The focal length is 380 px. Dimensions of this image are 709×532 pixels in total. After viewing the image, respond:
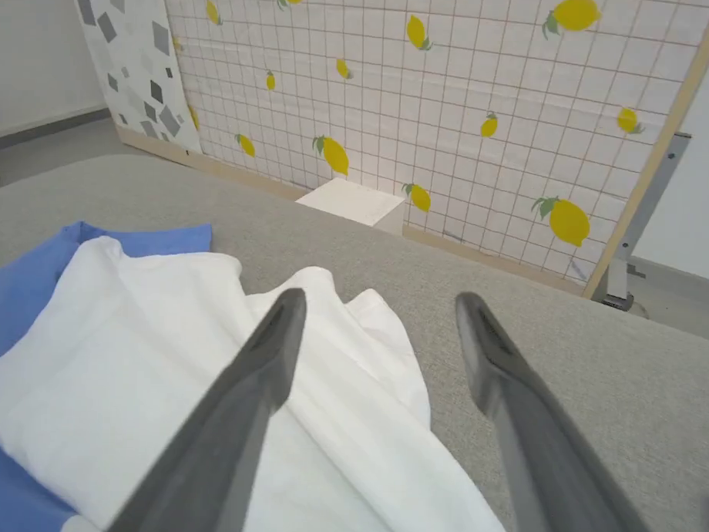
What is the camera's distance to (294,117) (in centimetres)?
105.2

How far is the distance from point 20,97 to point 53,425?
207.7 cm

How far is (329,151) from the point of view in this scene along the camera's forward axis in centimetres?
104.3

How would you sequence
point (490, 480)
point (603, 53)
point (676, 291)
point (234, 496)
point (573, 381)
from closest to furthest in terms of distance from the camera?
point (234, 496) → point (490, 480) → point (573, 381) → point (603, 53) → point (676, 291)

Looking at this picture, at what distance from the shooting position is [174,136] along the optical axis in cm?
140.6

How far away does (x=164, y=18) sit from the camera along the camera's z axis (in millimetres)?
1125

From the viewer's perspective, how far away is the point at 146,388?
255 mm

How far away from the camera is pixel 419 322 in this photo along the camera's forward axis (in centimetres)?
31.2

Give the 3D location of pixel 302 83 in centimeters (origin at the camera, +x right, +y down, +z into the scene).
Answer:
(-13.2, -46.8, 97.7)

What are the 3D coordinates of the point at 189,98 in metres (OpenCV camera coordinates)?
(-0.537, -0.549, 1.254)

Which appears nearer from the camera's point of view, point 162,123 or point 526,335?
point 526,335

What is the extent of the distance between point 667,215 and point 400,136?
0.642m

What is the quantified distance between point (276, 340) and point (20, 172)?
1879mm

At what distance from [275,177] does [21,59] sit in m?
1.350

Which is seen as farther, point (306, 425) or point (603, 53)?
point (603, 53)

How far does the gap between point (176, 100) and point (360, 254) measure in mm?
1208

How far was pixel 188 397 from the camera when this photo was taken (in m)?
0.251

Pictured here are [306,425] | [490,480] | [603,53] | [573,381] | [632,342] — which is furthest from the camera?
[603,53]

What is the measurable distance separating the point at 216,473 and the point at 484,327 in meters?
0.066

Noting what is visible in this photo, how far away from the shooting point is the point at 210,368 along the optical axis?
269mm

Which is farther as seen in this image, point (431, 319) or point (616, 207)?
point (616, 207)

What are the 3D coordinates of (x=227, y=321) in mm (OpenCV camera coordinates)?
(-97, 42, 294)

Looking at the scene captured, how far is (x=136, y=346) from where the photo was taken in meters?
0.276
